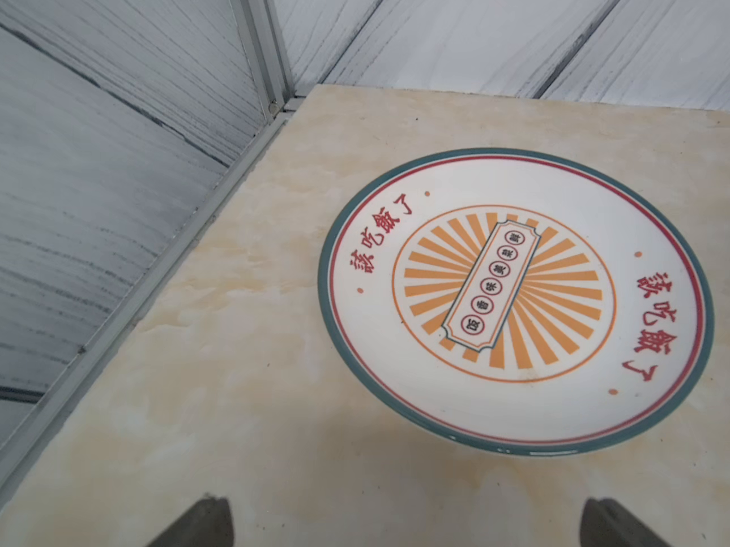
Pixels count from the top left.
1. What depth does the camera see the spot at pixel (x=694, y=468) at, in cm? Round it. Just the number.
14
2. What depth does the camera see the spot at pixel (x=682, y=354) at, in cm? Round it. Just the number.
16
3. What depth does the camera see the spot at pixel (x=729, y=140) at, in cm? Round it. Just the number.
28
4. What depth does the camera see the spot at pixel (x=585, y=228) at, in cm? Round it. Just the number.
22
